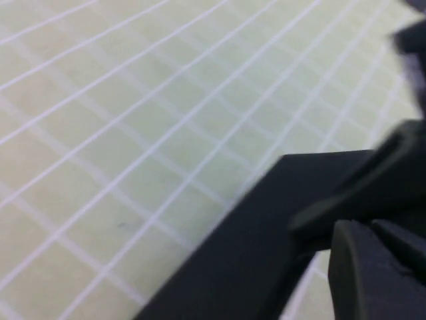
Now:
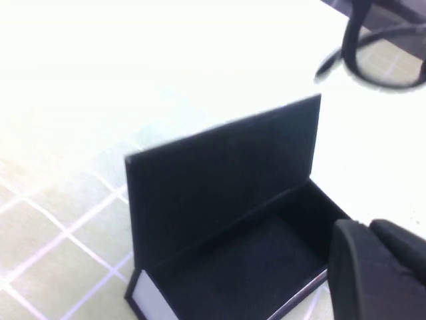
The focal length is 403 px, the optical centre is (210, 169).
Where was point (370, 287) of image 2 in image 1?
on the gripper
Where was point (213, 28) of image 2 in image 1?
out of view
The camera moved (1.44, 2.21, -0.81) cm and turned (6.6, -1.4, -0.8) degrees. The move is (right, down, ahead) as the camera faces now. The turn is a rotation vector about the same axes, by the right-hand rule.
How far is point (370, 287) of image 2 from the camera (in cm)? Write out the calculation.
Same point in image 1: it moves with the camera, so can't triangulate
Depth ≈ 7.4 cm
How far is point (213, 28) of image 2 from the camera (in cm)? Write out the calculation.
Same point in image 1: out of view, so can't triangulate
Depth ≈ 52.6 cm
